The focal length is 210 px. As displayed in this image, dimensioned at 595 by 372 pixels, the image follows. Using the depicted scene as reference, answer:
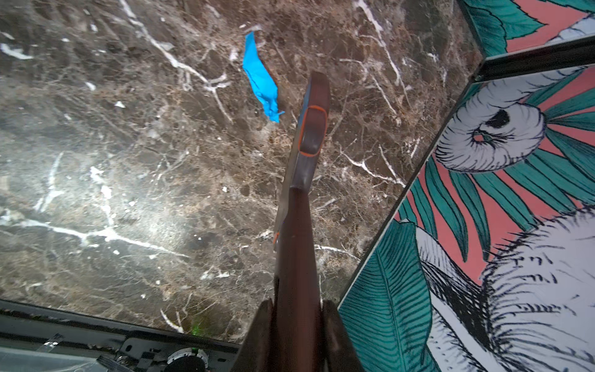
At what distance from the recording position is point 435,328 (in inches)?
14.08

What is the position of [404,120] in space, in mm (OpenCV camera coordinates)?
(209, -130, 398)

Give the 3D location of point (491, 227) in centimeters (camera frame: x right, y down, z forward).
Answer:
(33.8, 5.4, 35.9)

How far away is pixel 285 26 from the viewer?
284 millimetres

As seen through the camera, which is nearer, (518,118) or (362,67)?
(362,67)

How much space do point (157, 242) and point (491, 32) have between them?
713 millimetres

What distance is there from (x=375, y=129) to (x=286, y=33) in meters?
0.207

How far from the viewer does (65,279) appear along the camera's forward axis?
263 millimetres

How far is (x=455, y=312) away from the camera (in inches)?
13.66

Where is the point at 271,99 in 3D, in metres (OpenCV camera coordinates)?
(-0.033, -0.125, 0.297)

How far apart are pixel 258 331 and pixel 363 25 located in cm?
40.1

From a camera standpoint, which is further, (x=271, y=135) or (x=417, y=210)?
(x=417, y=210)

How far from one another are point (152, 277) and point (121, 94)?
22.9cm

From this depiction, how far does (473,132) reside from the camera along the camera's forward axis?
45.8 centimetres

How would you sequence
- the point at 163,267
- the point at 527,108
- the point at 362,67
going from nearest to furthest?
the point at 163,267 < the point at 362,67 < the point at 527,108

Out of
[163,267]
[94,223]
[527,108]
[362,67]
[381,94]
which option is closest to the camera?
[94,223]

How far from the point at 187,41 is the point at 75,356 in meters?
0.420

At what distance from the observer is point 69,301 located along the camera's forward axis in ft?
0.889

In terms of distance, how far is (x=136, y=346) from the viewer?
0.308 meters

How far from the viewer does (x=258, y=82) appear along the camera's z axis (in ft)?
0.926

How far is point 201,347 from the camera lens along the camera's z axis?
349mm

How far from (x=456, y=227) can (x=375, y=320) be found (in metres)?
0.239

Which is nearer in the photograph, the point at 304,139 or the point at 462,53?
the point at 304,139
